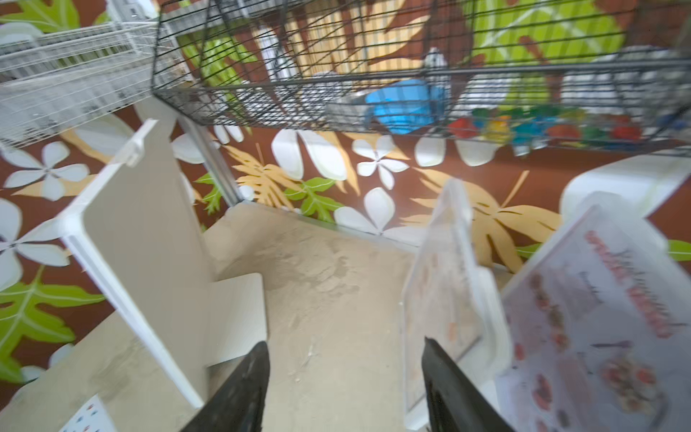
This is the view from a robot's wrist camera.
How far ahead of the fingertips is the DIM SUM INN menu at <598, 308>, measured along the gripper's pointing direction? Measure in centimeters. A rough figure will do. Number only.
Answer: 7
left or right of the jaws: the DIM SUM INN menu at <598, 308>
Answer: right
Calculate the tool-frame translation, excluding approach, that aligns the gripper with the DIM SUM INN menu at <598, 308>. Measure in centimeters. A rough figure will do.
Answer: 19 to the right, then 5 down
